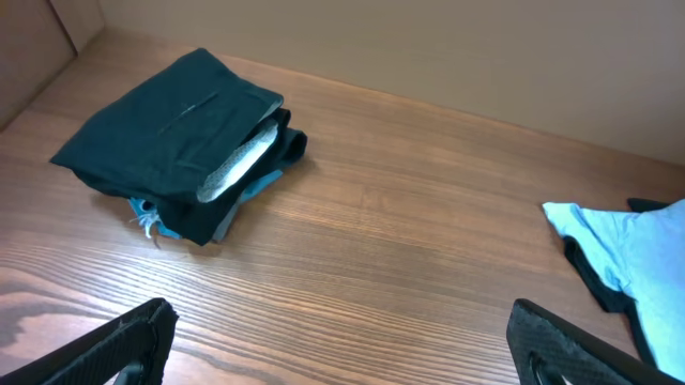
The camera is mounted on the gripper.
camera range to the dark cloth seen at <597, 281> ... 24.4 inches.
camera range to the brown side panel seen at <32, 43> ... 23.6 inches.
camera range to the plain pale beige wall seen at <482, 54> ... 27.4 inches.
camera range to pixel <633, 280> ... 24.9 inches.
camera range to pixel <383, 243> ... 23.5 inches.
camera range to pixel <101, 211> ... 21.0 inches.
